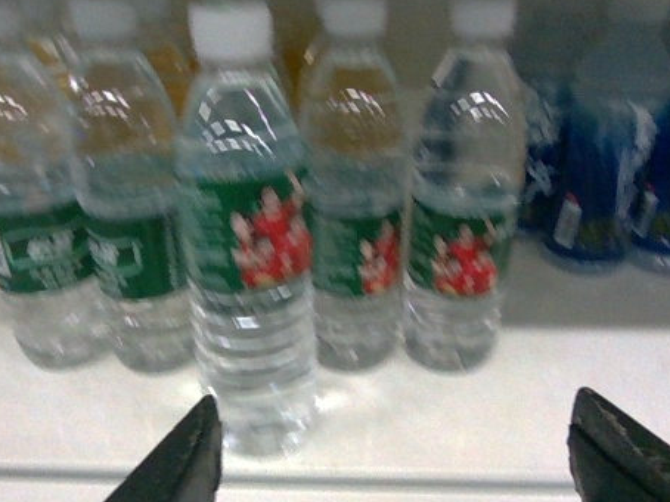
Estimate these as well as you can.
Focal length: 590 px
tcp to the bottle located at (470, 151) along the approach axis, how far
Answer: 0.233 meters
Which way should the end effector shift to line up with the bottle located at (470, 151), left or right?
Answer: right
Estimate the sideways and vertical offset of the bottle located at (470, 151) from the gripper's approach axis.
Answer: right 0.060 meters; down 0.029 meters
